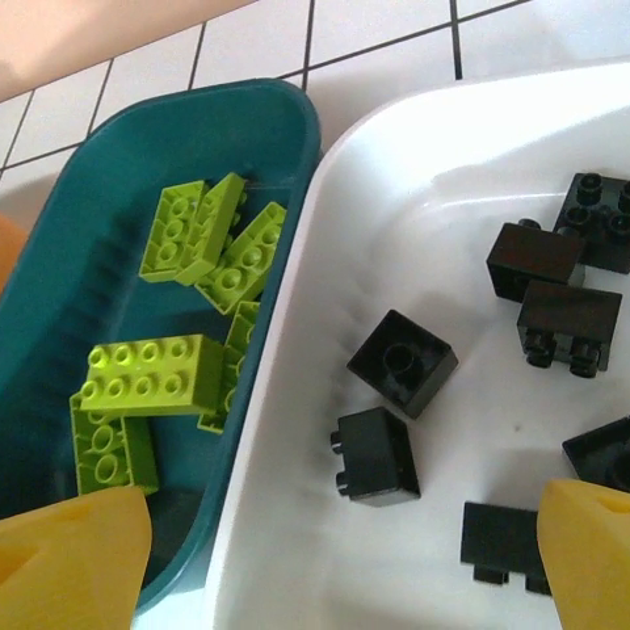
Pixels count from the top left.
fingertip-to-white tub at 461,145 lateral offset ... 54 mm right.
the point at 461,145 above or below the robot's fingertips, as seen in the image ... Above.
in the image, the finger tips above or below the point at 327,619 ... Above.
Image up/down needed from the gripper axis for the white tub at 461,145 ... Up.
